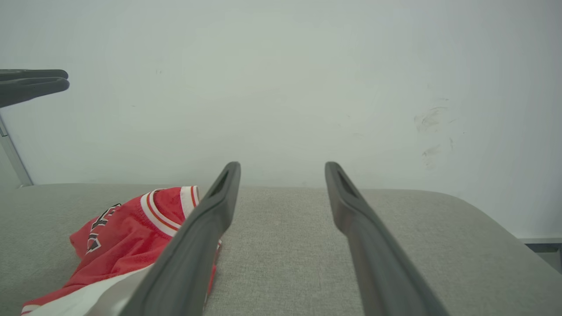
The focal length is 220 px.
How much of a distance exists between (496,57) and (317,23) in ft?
1.471

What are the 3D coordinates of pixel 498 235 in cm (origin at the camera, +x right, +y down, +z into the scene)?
(34.2, 12.5, 31.6)

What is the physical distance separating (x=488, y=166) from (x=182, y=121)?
2.944 ft

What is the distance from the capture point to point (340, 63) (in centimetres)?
53.6

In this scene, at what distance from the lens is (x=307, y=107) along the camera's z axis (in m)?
0.583

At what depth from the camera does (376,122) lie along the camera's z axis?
1.900ft

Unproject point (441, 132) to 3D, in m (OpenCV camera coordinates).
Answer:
(0.441, -0.063, 0.573)

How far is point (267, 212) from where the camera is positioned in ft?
1.218

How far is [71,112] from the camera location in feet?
2.156

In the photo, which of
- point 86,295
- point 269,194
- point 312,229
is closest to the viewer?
point 86,295

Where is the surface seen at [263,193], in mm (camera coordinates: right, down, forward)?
(-34, 78, 444)

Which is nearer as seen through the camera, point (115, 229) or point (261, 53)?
point (115, 229)

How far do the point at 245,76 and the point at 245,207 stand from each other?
35.7cm

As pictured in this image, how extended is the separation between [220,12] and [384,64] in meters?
0.427

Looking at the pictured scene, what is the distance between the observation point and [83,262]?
0.714ft

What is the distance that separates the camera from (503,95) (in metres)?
0.523

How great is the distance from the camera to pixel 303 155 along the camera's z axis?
2.075 ft

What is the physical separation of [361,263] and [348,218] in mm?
16

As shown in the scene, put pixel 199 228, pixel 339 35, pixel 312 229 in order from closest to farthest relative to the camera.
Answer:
1. pixel 199 228
2. pixel 312 229
3. pixel 339 35

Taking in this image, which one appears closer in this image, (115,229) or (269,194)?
(115,229)

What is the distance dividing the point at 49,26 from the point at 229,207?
89.2cm

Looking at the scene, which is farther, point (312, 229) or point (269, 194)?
point (269, 194)

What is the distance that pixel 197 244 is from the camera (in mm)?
67
